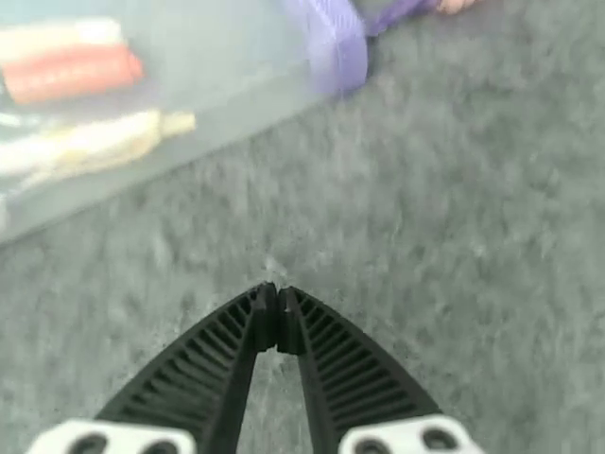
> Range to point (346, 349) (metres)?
Approx. 0.102m
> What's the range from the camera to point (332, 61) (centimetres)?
Approx. 15.0cm
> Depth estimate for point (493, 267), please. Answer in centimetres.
Approx. 14.5cm
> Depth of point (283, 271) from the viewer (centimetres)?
Approx. 14.5cm
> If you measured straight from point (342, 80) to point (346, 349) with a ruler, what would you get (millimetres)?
Approx. 93mm
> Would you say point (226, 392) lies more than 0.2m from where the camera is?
Nope
